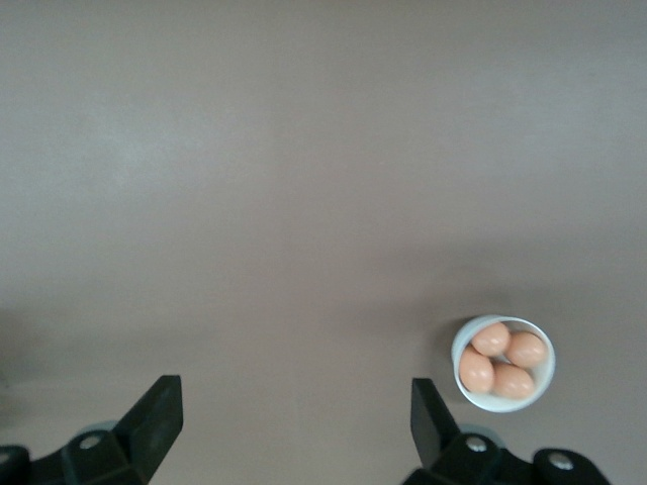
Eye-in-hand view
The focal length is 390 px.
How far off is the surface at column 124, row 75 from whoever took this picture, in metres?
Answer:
Approximately 0.442 metres.
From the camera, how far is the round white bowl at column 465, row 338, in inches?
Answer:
Maybe 18.1 inches.
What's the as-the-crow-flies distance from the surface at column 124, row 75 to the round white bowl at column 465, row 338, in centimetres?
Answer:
I'd say 49.8 centimetres.
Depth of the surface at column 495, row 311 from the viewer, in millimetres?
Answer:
Roughly 495 millimetres from the viewpoint.
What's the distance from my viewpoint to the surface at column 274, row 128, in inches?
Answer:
About 17.9 inches.
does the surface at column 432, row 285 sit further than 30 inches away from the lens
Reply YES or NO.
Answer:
NO
